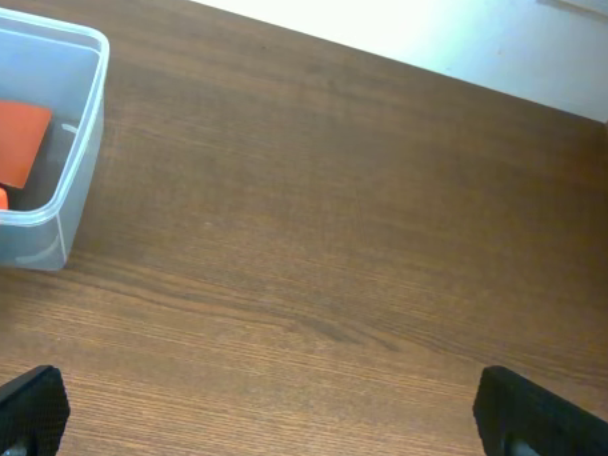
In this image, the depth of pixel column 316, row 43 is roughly 59.6 centimetres.
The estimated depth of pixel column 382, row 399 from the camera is 36.1 centimetres.
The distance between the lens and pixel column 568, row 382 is 43.1 centimetres.
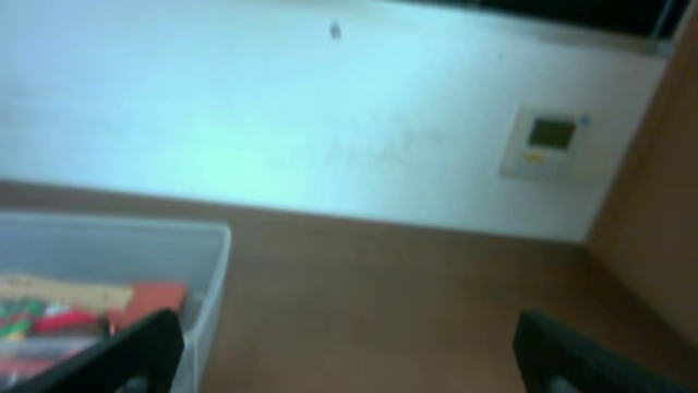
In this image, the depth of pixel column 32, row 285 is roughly 37.7 centimetres.
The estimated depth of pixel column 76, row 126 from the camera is 62.6 centimetres.
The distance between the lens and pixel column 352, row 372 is 39.5 centimetres.
